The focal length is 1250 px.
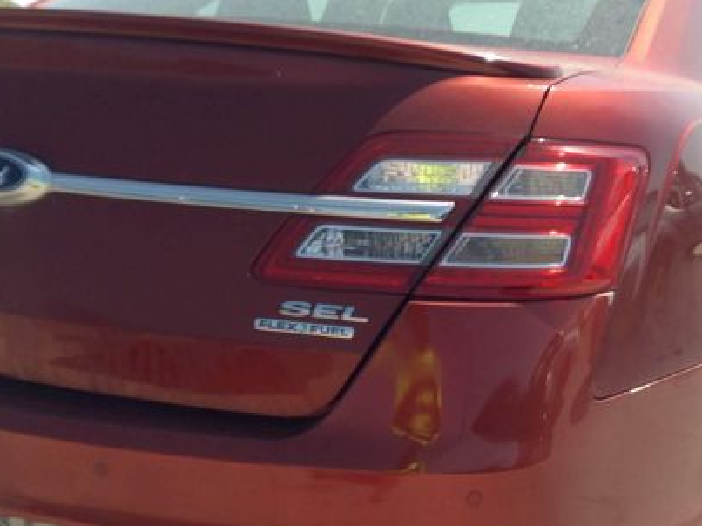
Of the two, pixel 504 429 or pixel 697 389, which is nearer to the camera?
pixel 504 429

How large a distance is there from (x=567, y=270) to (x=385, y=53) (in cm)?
43

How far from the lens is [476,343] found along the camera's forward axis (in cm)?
175

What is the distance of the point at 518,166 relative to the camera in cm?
182

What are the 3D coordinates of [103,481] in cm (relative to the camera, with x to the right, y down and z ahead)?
(-37, 32, 186)

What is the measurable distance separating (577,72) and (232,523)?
0.91m

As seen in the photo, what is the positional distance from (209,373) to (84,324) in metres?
0.22

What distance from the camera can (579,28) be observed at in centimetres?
245

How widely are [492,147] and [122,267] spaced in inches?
22.7

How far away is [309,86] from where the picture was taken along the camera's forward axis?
189cm

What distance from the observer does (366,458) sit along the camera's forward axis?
1759mm

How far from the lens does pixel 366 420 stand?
177cm

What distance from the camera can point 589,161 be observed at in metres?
1.86

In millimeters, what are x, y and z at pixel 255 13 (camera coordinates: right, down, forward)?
(-206, -542, 2793)

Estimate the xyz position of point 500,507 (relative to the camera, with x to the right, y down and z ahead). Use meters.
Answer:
(0.21, 0.35, 1.75)

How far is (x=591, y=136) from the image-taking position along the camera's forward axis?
1882mm

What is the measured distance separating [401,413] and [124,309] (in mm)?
454

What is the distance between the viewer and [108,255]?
191 centimetres

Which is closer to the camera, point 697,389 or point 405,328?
point 405,328

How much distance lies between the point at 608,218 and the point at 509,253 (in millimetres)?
175
